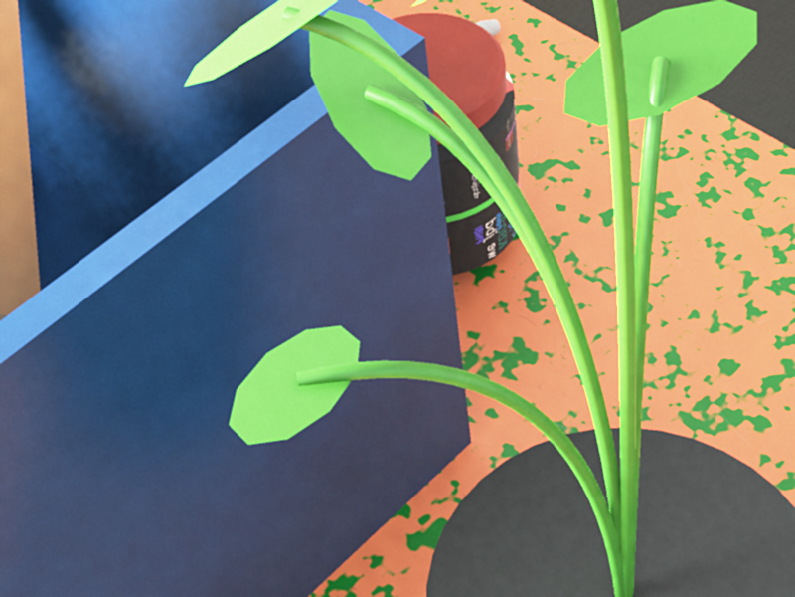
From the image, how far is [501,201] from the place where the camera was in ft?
1.13

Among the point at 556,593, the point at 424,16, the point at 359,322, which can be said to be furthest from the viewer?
the point at 424,16

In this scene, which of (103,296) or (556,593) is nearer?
(103,296)

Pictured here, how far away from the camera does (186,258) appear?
0.43m

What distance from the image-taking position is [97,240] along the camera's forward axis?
722 millimetres

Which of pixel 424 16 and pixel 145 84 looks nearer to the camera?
pixel 145 84

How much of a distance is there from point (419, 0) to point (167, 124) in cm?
39.5

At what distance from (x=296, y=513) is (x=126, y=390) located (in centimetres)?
12.9

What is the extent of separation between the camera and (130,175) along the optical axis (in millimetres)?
691

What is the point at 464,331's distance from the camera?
667mm

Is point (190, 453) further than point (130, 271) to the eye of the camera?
Yes

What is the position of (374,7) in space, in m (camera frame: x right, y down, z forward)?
(-0.013, -0.158, 0.817)

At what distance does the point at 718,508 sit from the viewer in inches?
18.53

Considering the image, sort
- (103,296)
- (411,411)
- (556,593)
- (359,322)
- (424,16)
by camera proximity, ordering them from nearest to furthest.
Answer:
(103,296), (556,593), (359,322), (411,411), (424,16)

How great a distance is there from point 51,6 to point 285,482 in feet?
0.78

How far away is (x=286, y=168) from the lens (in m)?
0.44

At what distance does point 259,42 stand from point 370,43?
0.077ft

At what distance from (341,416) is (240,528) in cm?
5.3

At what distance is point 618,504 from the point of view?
41.6 centimetres

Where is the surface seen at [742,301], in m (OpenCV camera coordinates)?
(0.152, 0.002, 0.661)

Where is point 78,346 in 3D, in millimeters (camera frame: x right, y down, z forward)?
(-88, 13, 414)

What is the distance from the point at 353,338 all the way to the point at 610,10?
12.3cm

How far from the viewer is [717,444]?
0.62 meters
